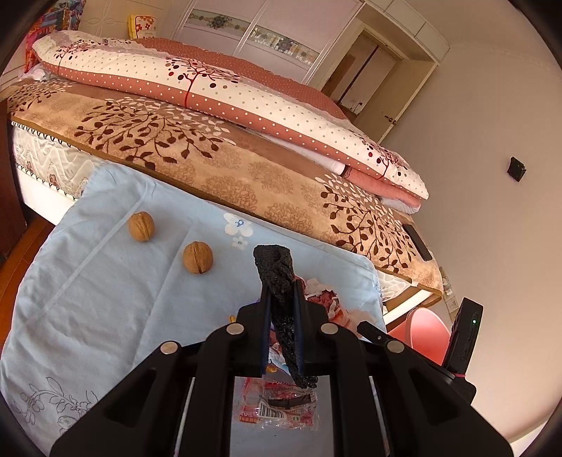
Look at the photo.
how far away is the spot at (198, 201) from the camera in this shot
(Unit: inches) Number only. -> 11.6
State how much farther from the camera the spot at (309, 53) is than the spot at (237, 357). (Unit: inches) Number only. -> 67.3
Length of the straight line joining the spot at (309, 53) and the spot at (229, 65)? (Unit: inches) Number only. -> 53.2
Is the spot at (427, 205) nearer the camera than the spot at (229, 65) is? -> No.
